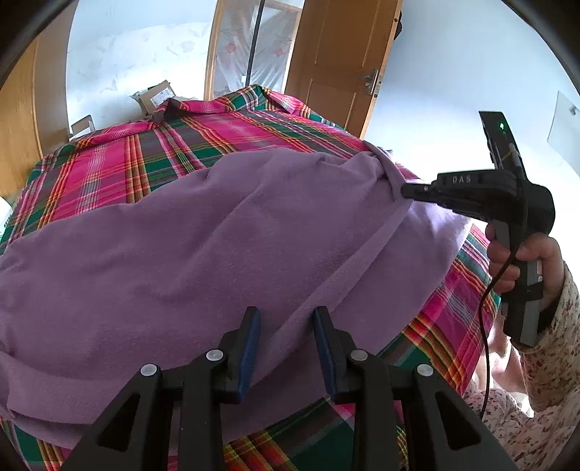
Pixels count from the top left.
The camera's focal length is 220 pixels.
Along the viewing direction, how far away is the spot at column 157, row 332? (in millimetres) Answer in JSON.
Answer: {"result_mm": 101}
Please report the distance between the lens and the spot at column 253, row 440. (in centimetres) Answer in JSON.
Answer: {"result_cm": 8}
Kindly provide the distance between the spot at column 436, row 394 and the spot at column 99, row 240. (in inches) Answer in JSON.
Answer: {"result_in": 8}
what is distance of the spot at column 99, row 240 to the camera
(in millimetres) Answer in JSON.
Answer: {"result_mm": 124}
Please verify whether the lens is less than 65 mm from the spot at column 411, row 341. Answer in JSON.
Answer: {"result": false}
